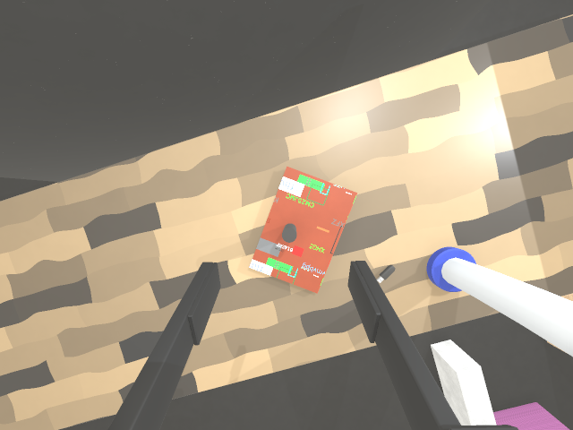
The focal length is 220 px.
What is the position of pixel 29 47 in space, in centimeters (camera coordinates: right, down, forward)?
(-51.4, -33.4, 45.1)

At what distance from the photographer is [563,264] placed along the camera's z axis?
18.24 inches

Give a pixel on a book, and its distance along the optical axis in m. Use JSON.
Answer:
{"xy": [313, 224], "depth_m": 0.459}

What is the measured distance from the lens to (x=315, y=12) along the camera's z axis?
0.577 metres

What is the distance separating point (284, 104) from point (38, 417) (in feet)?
4.135

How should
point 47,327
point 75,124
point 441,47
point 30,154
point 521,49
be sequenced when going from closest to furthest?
point 521,49 → point 47,327 → point 75,124 → point 30,154 → point 441,47

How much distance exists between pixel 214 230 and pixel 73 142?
0.793 meters

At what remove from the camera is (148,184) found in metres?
0.482

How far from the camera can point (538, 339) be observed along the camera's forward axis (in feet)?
3.963

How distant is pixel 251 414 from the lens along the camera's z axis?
129.0 cm

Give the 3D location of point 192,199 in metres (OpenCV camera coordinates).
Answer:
(-0.202, -0.033, 0.481)

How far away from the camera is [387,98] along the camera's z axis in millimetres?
454

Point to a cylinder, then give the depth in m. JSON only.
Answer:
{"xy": [289, 233], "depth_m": 0.385}

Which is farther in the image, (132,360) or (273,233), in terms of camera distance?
(132,360)

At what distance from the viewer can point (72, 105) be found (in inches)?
25.40

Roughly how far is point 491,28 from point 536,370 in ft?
5.920

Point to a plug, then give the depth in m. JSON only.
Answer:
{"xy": [386, 273], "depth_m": 0.465}

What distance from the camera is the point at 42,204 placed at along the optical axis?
49.3 centimetres

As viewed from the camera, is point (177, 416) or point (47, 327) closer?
point (47, 327)

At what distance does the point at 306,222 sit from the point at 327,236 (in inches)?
2.02
